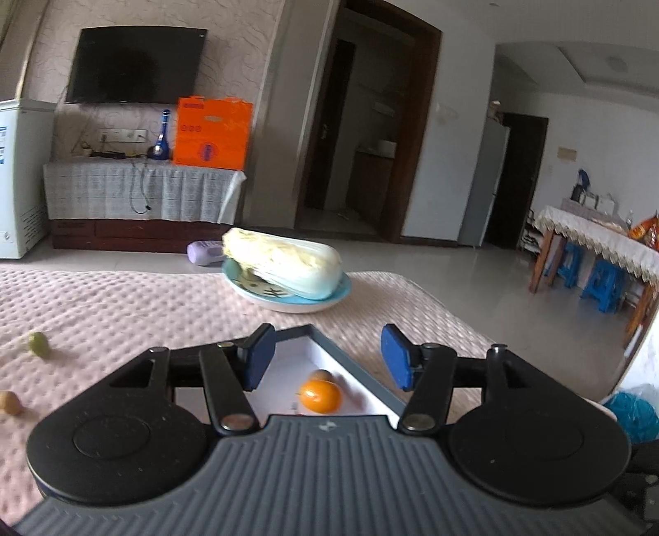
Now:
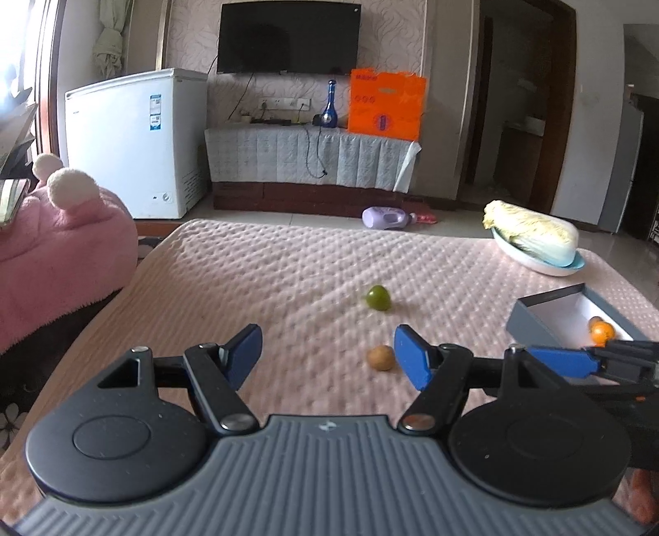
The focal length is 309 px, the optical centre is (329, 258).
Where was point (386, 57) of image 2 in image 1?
[225, 84]
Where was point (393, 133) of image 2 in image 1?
[218, 163]
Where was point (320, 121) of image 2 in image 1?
[152, 153]
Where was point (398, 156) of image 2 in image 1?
[222, 186]
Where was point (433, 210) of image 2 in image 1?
hidden
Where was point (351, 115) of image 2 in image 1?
[177, 146]
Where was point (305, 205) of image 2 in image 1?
[133, 242]
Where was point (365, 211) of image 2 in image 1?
[189, 246]
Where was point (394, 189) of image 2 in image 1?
[219, 221]
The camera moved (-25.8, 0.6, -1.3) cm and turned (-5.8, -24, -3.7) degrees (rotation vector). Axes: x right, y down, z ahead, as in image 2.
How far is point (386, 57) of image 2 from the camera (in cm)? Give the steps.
In image 1: (225, 84)
Lens distortion: too large to triangulate
Estimated depth ≈ 172.2 cm
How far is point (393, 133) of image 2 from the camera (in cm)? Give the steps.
In image 1: (218, 163)
Lens distortion: too large to triangulate
Estimated depth ≈ 159.9 cm
